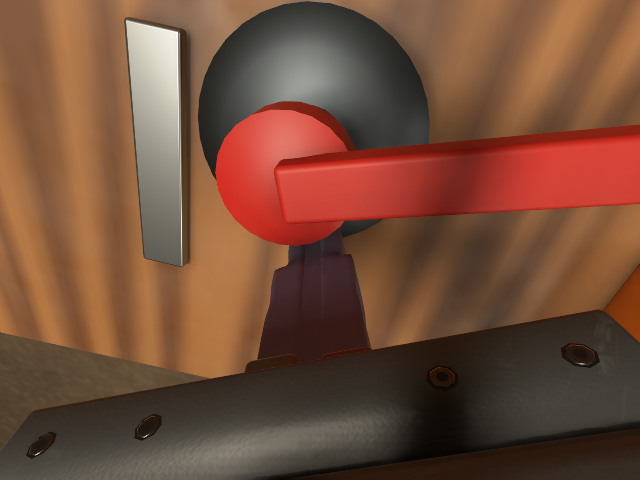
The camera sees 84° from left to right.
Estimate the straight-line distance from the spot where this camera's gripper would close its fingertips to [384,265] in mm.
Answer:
85

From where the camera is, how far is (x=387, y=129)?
14.0 cm

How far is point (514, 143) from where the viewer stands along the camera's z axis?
8.7cm

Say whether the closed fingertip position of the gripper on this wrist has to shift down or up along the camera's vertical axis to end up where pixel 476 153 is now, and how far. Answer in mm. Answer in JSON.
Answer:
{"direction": "up", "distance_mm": 23}

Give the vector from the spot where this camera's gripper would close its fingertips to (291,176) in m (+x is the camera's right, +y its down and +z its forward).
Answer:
(-0.007, -0.019, -0.057)

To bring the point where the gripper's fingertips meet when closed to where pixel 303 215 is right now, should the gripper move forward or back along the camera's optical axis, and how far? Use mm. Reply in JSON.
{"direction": "back", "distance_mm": 51}

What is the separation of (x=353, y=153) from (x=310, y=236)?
0.105 feet

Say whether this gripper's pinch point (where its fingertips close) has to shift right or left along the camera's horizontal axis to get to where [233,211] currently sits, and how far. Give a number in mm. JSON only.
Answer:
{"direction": "left", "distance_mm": 28}

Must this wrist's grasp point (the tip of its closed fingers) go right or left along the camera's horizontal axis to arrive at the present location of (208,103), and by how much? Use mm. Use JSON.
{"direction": "left", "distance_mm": 46}

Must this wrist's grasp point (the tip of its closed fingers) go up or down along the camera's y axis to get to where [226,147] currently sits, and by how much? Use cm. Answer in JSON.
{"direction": "up", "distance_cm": 2.9}

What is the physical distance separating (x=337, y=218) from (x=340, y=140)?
2.2cm

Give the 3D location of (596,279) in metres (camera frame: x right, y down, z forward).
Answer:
(0.165, 0.024, 0.212)

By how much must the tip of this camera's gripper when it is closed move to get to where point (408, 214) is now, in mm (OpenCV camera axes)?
(25, -9, -55)

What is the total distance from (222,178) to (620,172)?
0.10 metres

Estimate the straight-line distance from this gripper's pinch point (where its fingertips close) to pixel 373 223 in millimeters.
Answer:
32

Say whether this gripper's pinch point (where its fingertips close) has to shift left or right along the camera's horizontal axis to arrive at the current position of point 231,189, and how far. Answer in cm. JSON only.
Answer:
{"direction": "left", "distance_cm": 2.7}

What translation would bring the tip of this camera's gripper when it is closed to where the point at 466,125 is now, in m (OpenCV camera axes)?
(0.074, -0.059, 0.025)

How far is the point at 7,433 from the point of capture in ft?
7.20

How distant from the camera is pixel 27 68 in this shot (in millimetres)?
190

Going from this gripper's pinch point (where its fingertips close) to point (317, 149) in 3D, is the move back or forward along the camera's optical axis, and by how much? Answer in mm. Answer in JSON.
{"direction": "back", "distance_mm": 53}
